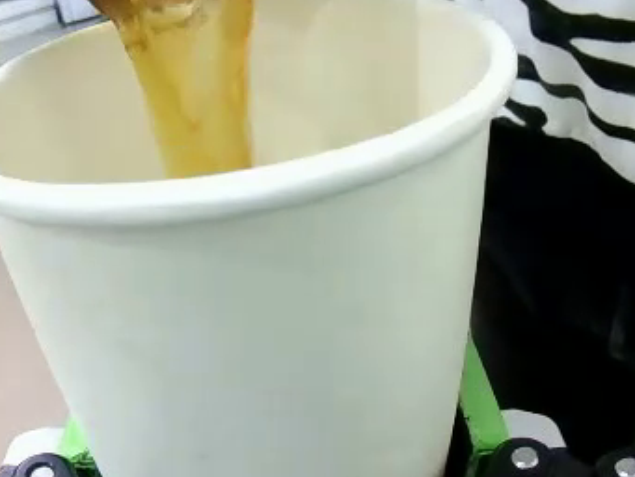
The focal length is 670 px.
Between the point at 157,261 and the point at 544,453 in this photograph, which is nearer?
the point at 157,261

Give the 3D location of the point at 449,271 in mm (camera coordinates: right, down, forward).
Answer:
(16, 4, 79)

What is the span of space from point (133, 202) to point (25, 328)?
0.34m

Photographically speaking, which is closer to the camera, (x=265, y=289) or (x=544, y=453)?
(x=265, y=289)

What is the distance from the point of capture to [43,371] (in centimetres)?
32.2

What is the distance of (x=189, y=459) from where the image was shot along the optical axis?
82 millimetres

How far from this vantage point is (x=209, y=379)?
73 mm

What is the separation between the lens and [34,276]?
0.07m

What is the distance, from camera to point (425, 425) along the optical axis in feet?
0.30

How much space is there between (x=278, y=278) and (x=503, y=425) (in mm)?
64

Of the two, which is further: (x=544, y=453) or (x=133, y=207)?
(x=544, y=453)

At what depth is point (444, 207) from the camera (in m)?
0.07

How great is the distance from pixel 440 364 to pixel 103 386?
0.142ft

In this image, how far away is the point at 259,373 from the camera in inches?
2.87

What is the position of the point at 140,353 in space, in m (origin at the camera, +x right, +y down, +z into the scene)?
(-0.019, 0.013, 0.071)

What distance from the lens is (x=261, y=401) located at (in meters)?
0.08

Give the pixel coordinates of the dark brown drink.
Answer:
(190,75)

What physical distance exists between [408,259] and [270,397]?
22 mm
